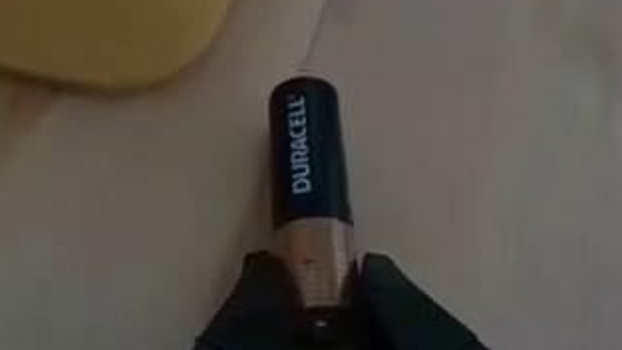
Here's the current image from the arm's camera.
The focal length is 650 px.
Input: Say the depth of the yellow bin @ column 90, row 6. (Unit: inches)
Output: Depth: 4.3 in.
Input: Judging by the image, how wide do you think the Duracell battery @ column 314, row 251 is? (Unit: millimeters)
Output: About 13 mm, judging by the image.
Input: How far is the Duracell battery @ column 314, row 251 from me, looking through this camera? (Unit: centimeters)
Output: 10.2 cm or so.
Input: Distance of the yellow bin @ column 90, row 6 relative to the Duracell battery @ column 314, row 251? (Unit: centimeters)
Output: Best guess: 5.5 cm.
